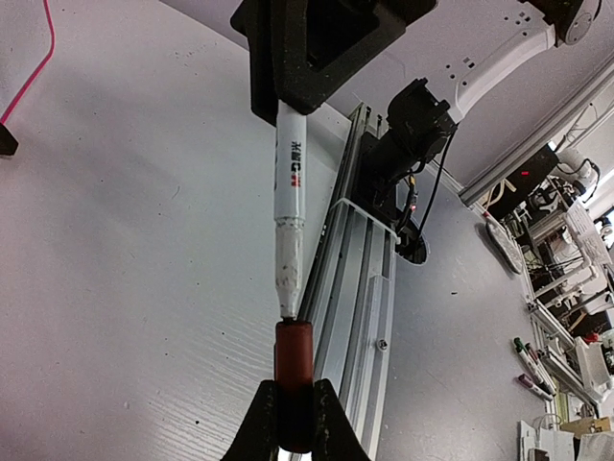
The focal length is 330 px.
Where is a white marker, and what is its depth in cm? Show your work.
Pixel: (291, 148)
Edges: (287, 317), (291, 108)
Size in pixels = sqrt((291 - 287)**2 + (317 - 108)**2) = 209 px
Real size ~ 6.5 cm
Distance = focal length * real size / size in pixels = 330 * 6.5 / 209 = 10.3 cm
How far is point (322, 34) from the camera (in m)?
0.134
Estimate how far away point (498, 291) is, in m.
0.525
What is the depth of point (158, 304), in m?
0.218
